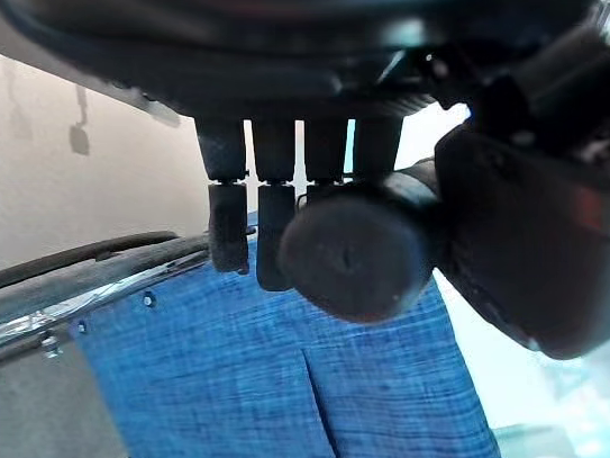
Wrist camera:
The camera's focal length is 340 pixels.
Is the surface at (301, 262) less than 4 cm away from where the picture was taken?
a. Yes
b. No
b
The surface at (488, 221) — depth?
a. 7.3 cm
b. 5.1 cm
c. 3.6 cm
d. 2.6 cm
a
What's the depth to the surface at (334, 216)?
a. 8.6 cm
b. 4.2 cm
a
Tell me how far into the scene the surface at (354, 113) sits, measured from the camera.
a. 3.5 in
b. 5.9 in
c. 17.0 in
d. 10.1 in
a
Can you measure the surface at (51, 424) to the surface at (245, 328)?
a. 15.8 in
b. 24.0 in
a
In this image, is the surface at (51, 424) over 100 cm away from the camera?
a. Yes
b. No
b
